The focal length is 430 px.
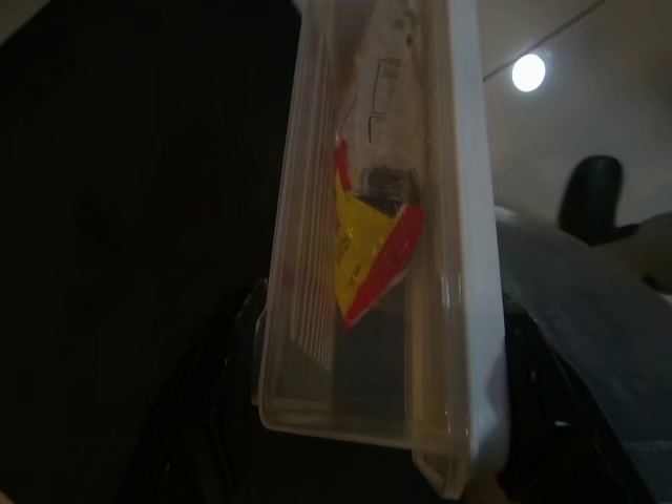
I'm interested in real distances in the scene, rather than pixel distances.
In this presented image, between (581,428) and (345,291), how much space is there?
0.077 meters

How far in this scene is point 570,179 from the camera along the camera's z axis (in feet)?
2.026

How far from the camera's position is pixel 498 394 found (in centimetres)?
7.7

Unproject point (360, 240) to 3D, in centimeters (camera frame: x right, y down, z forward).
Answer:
(0.5, -0.3, 13.2)

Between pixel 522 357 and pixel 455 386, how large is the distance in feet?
0.044

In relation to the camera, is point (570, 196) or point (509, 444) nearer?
point (509, 444)

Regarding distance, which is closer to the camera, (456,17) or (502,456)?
(502,456)

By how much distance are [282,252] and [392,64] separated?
78 millimetres

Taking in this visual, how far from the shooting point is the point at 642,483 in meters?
0.063

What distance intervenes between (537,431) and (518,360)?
12mm

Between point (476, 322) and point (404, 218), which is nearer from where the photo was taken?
point (476, 322)

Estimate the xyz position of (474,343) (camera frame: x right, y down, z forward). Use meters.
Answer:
(0.024, 0.017, 0.080)

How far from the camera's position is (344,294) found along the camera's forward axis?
0.133 meters

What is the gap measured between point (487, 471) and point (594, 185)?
650 mm

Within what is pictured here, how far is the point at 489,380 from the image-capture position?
7.8cm

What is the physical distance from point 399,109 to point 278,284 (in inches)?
2.84

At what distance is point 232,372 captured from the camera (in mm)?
81

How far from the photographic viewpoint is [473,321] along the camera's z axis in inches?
3.20

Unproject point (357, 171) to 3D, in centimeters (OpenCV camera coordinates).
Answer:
(0.4, -2.7, 14.1)

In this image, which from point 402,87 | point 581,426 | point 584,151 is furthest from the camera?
point 584,151

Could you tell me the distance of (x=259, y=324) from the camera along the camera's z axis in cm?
10.2

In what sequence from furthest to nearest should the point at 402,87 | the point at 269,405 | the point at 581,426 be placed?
the point at 402,87 > the point at 269,405 > the point at 581,426

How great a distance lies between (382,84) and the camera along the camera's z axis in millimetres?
148
